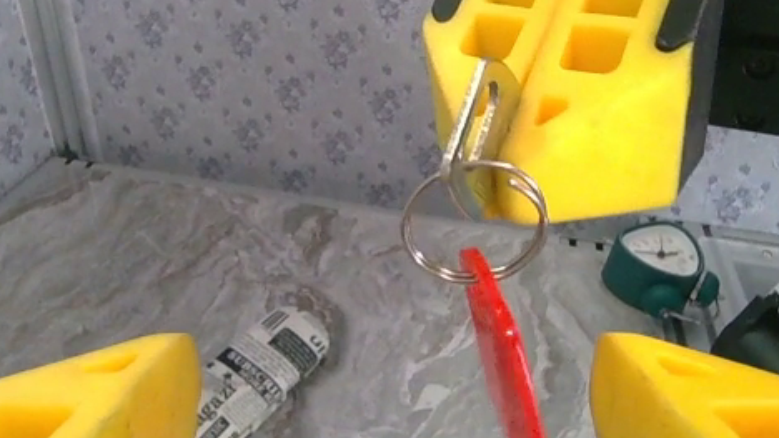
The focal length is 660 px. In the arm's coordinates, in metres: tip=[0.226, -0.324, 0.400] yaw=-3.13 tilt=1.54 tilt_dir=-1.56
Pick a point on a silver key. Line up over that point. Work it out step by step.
Silver key: at (475, 110)
Where the gripper would land: below the image
Gap right in the image ≈ 0.012 m
Gap up in the image ≈ 0.029 m
Image right, in the arm's axes = (cos(yaw), sin(yaw)) = (cos(-3.13), sin(-3.13)) = (-1.000, -0.012)
Image up, in the arm's axes = (-sin(yaw), cos(yaw)) = (0.012, -1.000)
Move = gap right * image right + gap up * image up = 0.012 * (-1.000, -0.012) + 0.029 * (0.012, -1.000) = (-0.012, -0.029) m
Target = tip + move = (0.226, -0.324) + (-0.012, -0.029) = (0.214, -0.353) m
Distance to move = sqrt((-0.012)^2 + (-0.029)^2) = 0.031 m
Lined up before the move (within 0.02 m)? 0.031 >= 0.02, so no
